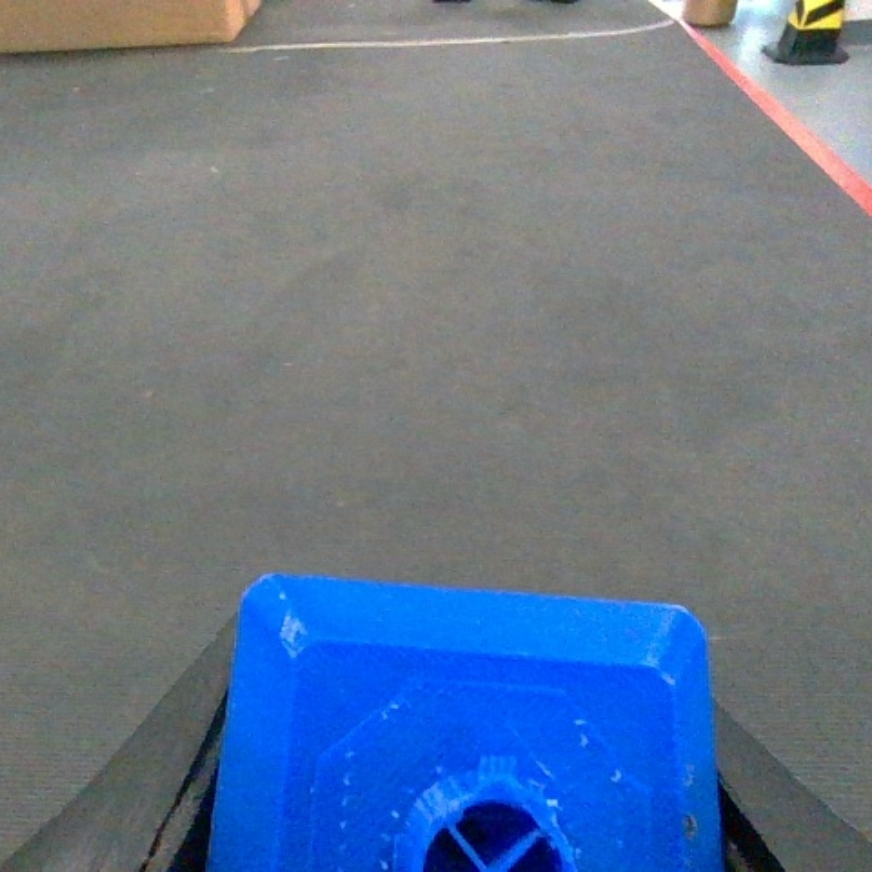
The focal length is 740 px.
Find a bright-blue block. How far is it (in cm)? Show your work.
Position in the image: (476, 698)
Endpoints: (224, 723), (713, 723)
Size in pixels = 713 - 224 = 489 px
True size: about 4.5 cm
Distance from the camera = focal length * true size / size in pixels = 740 * 4.5 / 489 = 6.8 cm
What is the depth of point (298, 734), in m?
0.065
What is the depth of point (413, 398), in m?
0.500
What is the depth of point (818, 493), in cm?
41.5
